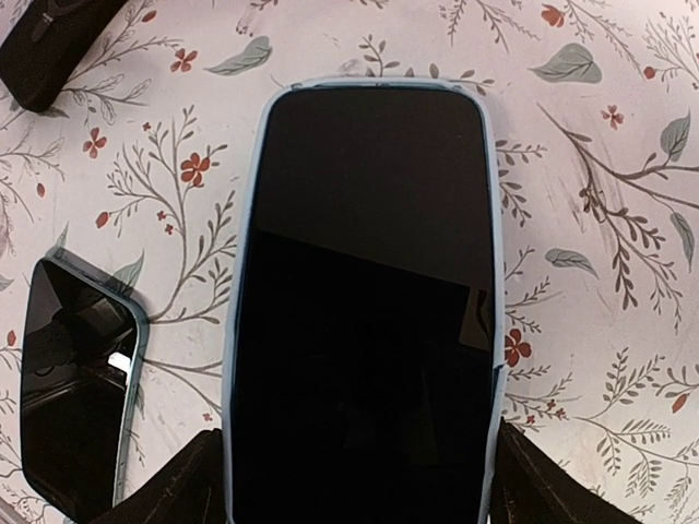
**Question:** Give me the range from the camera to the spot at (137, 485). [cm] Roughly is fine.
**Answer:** roughly 14 cm

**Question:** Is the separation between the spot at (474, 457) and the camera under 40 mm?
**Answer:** no

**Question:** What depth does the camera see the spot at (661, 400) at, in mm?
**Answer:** roughly 119 mm

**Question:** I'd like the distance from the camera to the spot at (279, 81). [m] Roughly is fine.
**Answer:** roughly 0.13 m

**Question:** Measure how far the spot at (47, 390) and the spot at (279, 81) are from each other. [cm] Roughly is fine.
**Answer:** roughly 18 cm

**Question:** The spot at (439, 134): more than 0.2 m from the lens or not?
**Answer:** no

